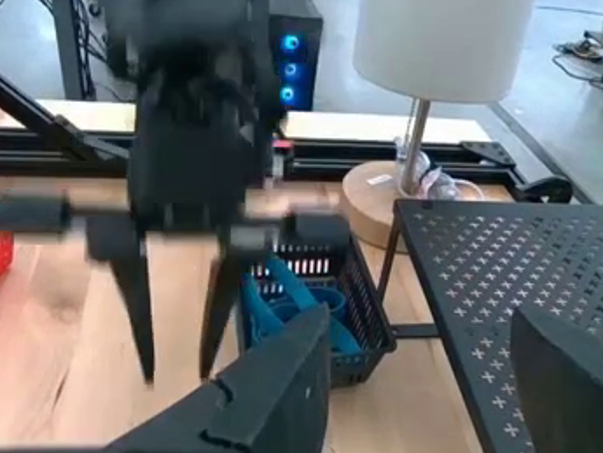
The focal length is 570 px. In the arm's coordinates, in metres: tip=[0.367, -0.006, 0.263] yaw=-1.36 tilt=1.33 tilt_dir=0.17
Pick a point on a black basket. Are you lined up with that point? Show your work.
Black basket: at (329, 266)
Where the gripper would land if lowered straight down: below the picture
Offset right in the picture: about -0.017 m
Offset up in the picture: about 0.342 m
Picture right, in the arm's axes = (cos(yaw), sin(yaw)) = (cos(-1.36), sin(-1.36)) = (0.209, -0.978)
Picture up, in the arm's axes = (-sin(yaw), cos(yaw)) = (0.978, 0.209)
Move = offset right * picture right + offset up * picture up = -0.017 * (0.209, -0.978) + 0.342 * (0.978, 0.209) = (0.331, 0.088) m
Target = tip + move = (0.367, -0.006) + (0.331, 0.088) = (0.698, 0.082) m
Length of the move = sqrt(0.331^2 + 0.088^2) = 0.342 m
Lined up (within 0.02 m)? 0.342 >= 0.02, so no
